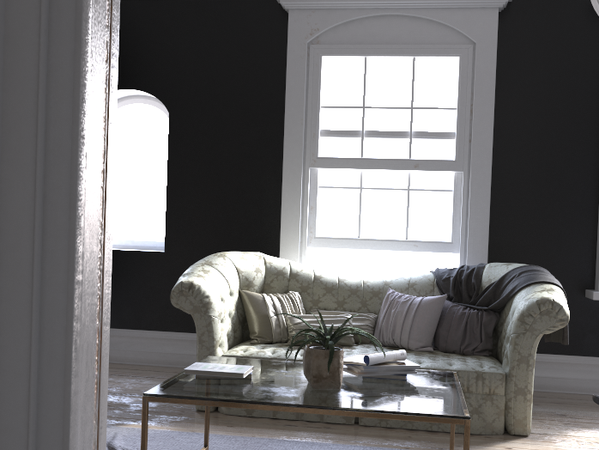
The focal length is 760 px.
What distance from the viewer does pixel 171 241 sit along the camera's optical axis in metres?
7.20

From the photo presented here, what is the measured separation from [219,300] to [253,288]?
2.00ft

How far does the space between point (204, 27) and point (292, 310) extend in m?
2.89

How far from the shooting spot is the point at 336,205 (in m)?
6.93

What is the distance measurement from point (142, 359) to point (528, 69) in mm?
4401

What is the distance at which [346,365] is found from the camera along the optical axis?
159 inches

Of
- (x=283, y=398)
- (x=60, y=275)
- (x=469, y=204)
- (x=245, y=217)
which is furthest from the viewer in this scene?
(x=245, y=217)

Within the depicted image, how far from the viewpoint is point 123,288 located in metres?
7.26

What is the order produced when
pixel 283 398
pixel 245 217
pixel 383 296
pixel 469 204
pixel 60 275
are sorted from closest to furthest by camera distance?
pixel 60 275
pixel 283 398
pixel 383 296
pixel 469 204
pixel 245 217

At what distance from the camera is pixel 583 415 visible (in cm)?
577

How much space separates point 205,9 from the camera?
7.18 m

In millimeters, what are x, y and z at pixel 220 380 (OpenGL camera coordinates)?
(-396, -773, -3772)

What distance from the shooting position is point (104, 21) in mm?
733

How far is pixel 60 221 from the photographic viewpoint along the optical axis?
2.20 ft

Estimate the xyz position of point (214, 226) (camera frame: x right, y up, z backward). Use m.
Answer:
(-0.79, -0.01, -7.14)

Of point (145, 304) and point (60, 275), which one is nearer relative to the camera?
point (60, 275)

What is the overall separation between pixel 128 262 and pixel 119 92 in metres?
1.64

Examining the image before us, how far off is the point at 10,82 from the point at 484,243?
6269mm

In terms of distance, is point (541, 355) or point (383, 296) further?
point (541, 355)

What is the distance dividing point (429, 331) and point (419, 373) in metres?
1.61

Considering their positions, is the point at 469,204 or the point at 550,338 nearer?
the point at 550,338

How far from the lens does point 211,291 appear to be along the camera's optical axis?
5524 mm

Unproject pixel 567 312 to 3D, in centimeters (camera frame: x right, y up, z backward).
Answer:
(179, -58, -505)
